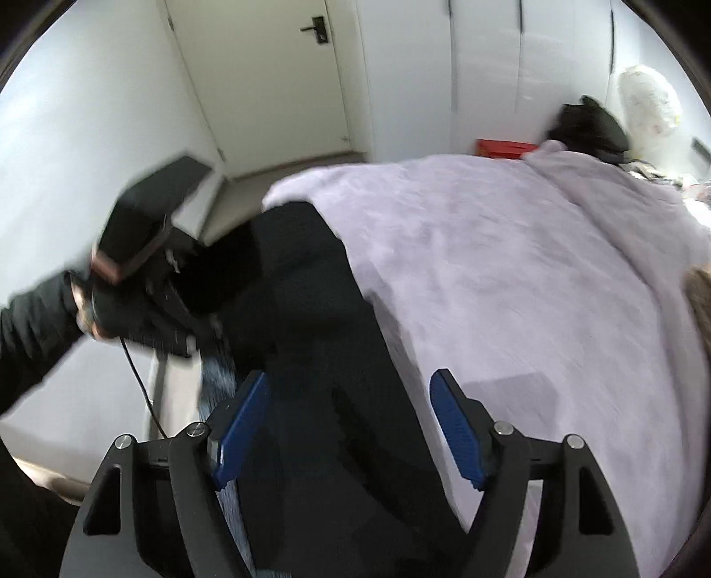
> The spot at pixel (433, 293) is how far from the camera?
roughly 0.261 metres
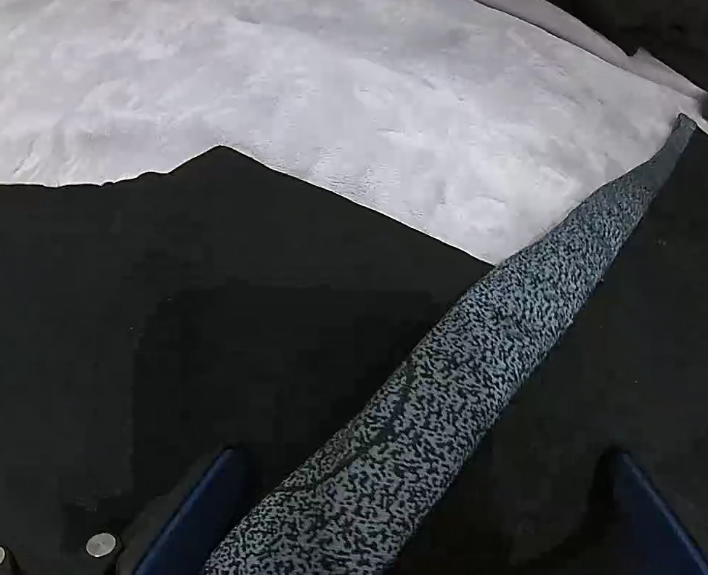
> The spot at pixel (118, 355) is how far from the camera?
roughly 0.126 metres
